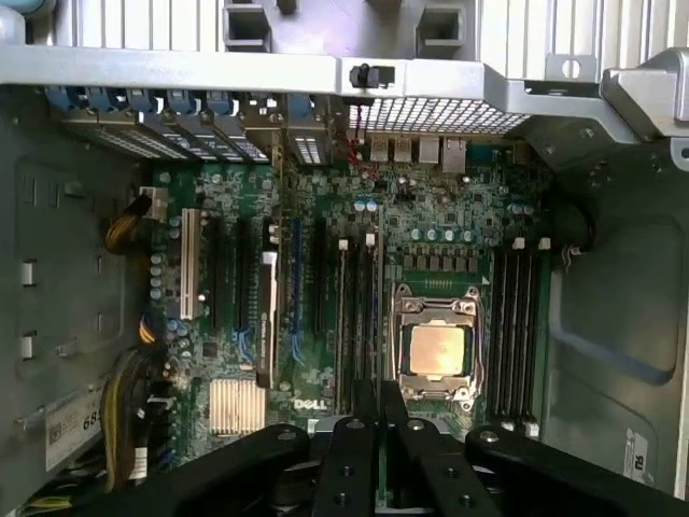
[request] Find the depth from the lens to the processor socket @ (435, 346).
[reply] around 0.337 meters
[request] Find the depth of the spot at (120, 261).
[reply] around 0.306 meters
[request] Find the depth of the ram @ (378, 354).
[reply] around 0.341 meters
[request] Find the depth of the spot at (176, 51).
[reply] around 0.184 meters
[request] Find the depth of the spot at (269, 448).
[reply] around 0.094 meters
